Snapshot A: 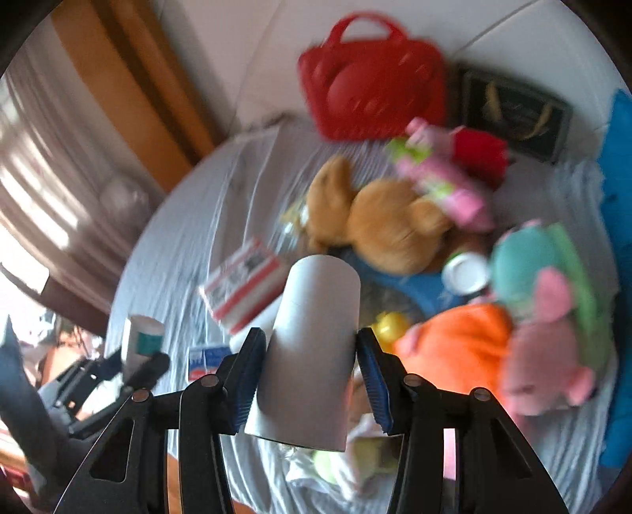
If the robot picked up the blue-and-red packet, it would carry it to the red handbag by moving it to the right in the frame.
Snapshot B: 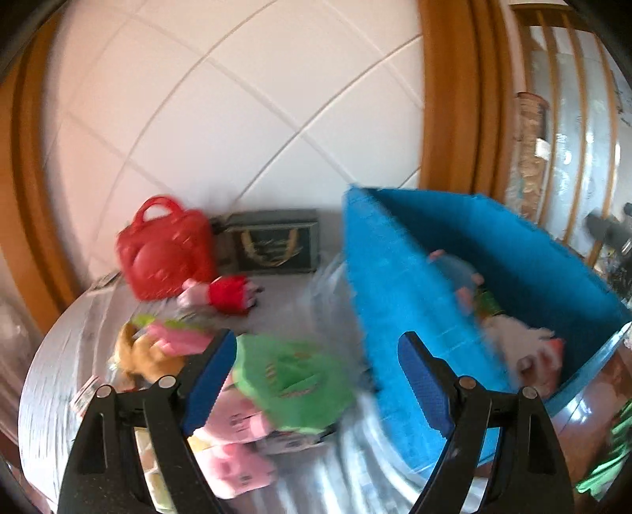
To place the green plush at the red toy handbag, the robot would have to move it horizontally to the left in the image.
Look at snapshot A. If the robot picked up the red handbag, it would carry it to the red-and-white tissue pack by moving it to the left in the frame.
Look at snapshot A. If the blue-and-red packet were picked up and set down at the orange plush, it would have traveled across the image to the right.
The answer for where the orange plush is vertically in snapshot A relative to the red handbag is down.
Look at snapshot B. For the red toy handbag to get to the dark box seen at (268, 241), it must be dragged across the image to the right.
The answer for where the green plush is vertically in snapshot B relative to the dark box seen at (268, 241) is down.
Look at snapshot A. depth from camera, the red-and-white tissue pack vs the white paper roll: farther
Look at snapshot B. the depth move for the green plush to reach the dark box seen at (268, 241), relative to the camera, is farther
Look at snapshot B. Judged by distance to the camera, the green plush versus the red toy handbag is closer.
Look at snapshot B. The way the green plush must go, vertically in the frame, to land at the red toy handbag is up.
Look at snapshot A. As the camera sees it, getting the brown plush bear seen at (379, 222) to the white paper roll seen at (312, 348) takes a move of 6.8 cm left, 8.1 cm down and 13.7 cm back.
